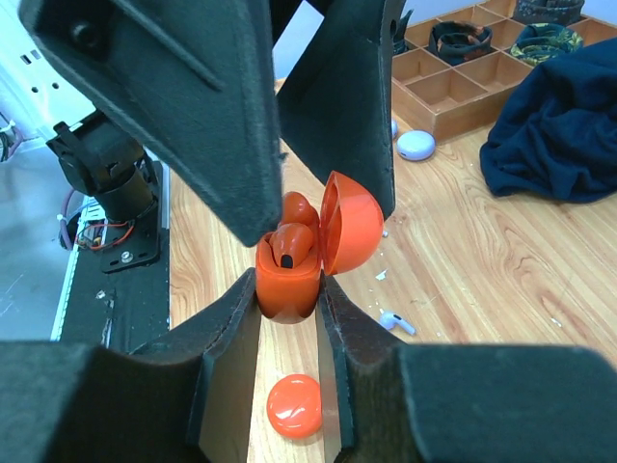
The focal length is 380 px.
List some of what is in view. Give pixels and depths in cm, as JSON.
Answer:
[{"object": "open orange charging case", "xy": [353, 230], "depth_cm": 10.8}]

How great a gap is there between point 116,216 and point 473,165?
1.509 ft

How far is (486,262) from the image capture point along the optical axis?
38.1 centimetres

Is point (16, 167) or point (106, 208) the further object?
point (16, 167)

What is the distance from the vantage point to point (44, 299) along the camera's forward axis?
1.414 feet

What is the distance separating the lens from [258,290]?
116 millimetres

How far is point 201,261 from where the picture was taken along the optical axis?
0.44 m

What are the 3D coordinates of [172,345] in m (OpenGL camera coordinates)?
(-0.027, -0.023, -0.074)

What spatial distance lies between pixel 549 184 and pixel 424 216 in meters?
0.14

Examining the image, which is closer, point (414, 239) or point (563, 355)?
point (563, 355)

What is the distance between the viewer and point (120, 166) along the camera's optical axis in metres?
0.42

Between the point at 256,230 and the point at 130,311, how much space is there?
0.38 meters

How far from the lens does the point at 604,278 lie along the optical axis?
13.82 inches

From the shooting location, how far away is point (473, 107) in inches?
19.47

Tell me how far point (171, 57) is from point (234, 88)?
2.3cm

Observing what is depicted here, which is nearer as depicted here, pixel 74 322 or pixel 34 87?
pixel 34 87

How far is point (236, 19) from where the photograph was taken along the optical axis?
0.265ft

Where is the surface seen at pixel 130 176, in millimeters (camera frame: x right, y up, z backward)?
(-212, 64, -452)
